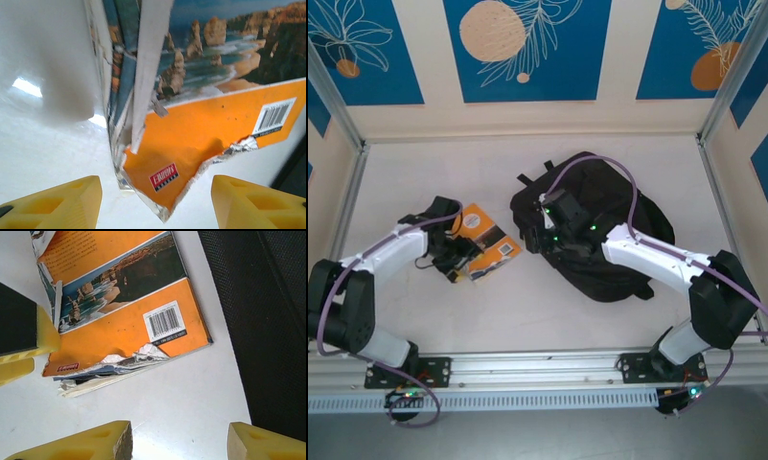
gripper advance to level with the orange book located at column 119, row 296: 7 in
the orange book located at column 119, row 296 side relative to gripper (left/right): left
